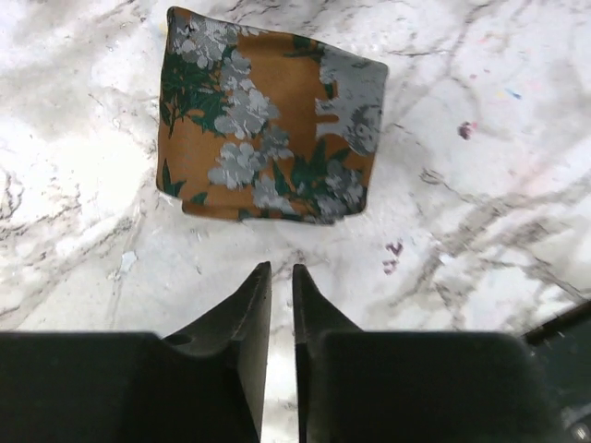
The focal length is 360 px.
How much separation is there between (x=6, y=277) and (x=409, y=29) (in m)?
0.252

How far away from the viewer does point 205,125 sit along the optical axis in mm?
136

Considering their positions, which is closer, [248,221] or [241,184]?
[241,184]

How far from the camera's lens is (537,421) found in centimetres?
2.9

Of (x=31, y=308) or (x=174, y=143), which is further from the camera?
(x=31, y=308)

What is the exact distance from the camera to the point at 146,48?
0.178 m

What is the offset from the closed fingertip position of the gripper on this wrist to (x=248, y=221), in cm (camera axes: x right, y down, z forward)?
(-2.1, -2.1, 5.1)

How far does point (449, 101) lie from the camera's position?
0.672 feet

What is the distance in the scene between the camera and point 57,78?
175 millimetres

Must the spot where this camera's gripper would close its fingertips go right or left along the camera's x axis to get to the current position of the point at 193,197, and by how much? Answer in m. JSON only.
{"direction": "left", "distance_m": 0.035}

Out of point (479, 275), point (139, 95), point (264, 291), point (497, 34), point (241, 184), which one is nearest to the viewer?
point (264, 291)

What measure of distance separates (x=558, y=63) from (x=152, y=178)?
0.788ft

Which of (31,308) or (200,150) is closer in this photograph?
(200,150)

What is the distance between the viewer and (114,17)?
6.85 inches

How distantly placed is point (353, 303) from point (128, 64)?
0.177 m

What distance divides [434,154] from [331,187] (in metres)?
0.088

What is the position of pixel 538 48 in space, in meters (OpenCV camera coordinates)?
(0.139, -0.103, 0.207)

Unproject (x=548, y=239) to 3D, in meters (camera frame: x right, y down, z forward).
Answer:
(0.160, 0.009, 0.229)

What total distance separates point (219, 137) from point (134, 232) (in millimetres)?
88

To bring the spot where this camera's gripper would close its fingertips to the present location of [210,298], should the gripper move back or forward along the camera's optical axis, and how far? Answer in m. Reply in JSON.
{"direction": "forward", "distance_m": 0.056}

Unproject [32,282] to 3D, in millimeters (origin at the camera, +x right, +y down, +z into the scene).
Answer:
(-141, 30, 190)

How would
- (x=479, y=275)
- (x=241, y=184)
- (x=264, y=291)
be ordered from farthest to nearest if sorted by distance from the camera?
(x=479, y=275) > (x=241, y=184) > (x=264, y=291)

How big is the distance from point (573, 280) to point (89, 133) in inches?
12.02

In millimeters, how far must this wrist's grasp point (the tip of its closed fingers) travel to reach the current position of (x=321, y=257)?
64

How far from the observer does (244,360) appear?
80mm

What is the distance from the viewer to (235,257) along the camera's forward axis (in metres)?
0.203

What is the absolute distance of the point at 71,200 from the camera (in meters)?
0.186
